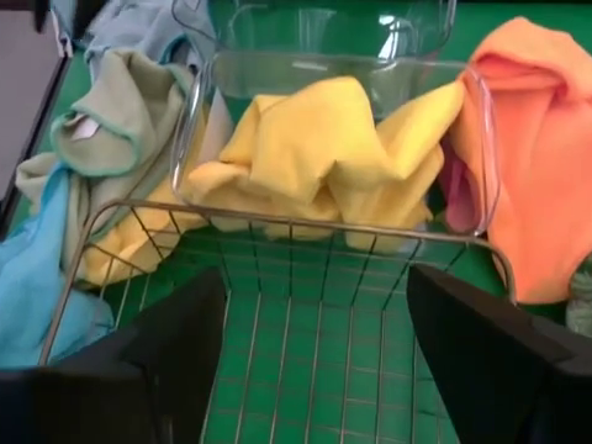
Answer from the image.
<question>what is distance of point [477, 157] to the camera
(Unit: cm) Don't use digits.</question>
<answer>Thirty-three centimetres.</answer>
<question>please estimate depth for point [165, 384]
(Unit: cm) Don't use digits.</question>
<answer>Six centimetres.</answer>
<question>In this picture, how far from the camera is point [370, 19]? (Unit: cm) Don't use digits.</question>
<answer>Forty-nine centimetres.</answer>
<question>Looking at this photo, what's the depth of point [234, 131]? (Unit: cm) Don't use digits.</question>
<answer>Thirty-eight centimetres.</answer>
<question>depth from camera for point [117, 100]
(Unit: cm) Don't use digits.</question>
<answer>Thirty-eight centimetres.</answer>
